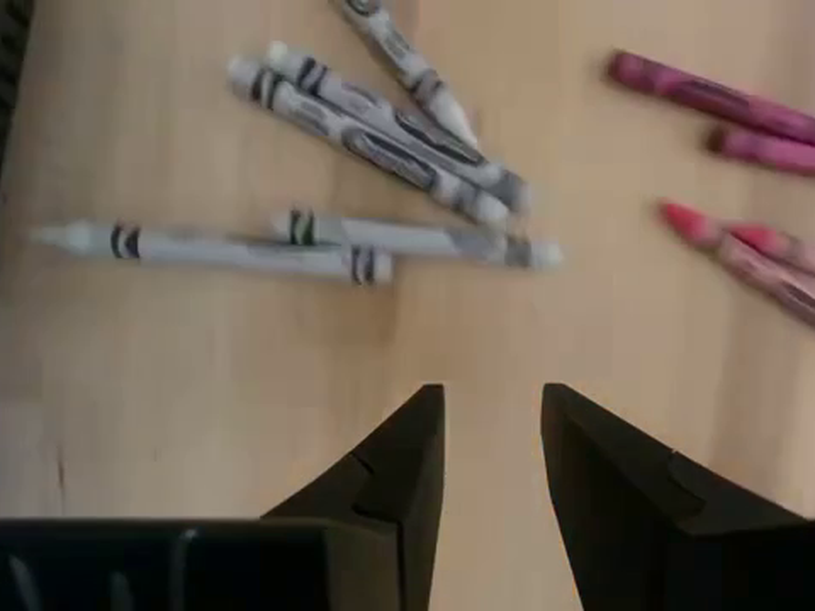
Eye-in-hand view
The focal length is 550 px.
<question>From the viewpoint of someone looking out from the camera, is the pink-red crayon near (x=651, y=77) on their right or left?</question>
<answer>right</answer>
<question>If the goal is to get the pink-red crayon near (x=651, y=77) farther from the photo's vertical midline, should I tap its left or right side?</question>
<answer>left</answer>
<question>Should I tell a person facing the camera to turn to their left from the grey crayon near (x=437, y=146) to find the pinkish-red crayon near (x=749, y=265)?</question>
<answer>yes</answer>
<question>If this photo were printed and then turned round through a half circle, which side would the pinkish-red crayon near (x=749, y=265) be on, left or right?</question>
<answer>left</answer>
